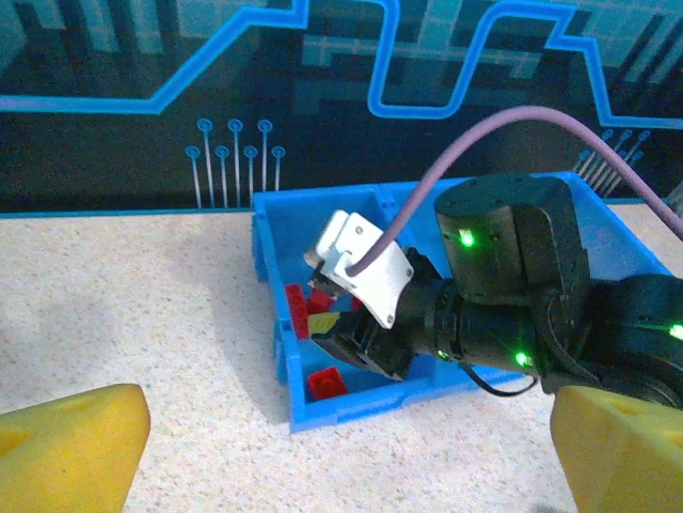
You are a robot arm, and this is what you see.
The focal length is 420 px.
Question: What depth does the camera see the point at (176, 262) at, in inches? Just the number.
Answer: 20.5

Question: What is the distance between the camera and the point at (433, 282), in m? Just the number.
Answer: 0.300

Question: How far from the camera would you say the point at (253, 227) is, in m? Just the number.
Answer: 0.458

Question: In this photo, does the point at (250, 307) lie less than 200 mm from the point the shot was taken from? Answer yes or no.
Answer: No.

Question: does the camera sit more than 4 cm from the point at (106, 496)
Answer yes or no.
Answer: Yes.

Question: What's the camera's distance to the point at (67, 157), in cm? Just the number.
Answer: 50.6

